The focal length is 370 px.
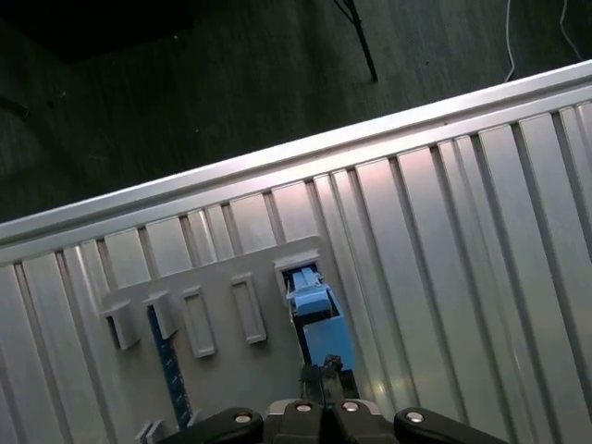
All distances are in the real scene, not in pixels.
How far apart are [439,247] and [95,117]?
116.1 centimetres

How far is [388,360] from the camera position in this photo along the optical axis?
0.337m

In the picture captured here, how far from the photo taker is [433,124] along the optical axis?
13.38 inches

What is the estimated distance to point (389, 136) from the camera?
1.111 feet

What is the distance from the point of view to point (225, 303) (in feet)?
1.065

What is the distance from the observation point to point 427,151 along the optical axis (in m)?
0.337

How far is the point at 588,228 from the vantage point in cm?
33.8

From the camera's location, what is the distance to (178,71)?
114.3cm

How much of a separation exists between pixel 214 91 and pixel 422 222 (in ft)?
3.229

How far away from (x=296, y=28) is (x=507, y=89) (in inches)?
38.66

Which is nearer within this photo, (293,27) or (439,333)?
(439,333)

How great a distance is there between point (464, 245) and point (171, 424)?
1.021 feet

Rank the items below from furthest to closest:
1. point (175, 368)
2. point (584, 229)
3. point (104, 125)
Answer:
point (104, 125), point (584, 229), point (175, 368)

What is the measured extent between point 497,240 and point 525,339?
9.6 centimetres

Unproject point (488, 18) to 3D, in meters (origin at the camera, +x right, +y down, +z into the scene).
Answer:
(0.636, -0.686, 1.187)

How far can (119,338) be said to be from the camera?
11.86 inches

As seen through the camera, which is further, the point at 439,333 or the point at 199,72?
the point at 199,72

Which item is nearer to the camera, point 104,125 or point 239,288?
point 239,288

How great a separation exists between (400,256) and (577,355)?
0.628 ft

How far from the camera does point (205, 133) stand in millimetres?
1143

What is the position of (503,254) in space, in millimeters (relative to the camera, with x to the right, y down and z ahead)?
(194, 26, 338)

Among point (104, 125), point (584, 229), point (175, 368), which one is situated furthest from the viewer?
point (104, 125)

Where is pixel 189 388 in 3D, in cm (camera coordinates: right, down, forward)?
(-9.4, 14.4, 32.6)
